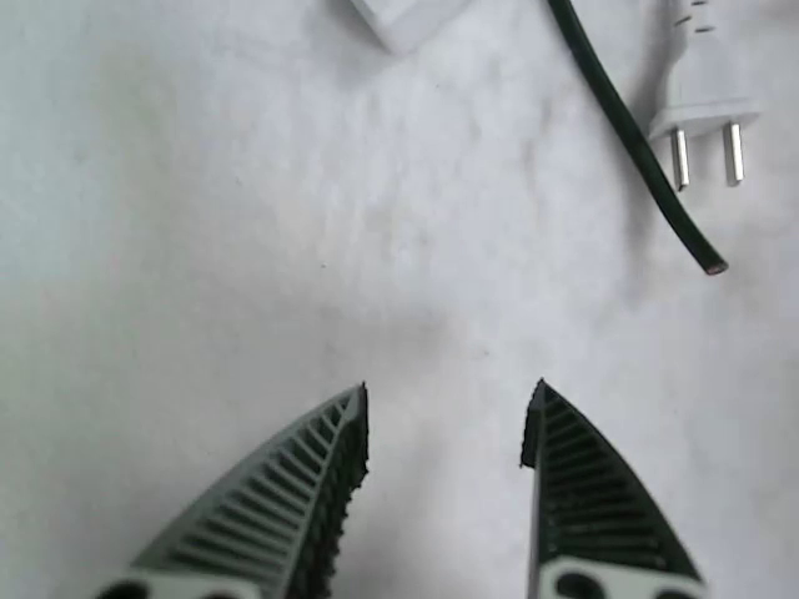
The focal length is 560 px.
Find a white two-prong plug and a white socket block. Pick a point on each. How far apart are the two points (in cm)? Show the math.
White two-prong plug: at (705, 99), depth ≈ 13.2 cm
White socket block: at (403, 24), depth ≈ 14.5 cm
Offset across the image ≈ 7.4 cm
Depth offset = 14.5 - 13.2 = 1.3 cm
Straight-line distance = sqrt(offset across the image^2 + depth offset^2) = sqrt(7.4^2 + 1.3^2) = 7.5 cm
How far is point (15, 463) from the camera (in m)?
0.178
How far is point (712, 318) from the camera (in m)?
0.142
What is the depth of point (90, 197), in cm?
17.1
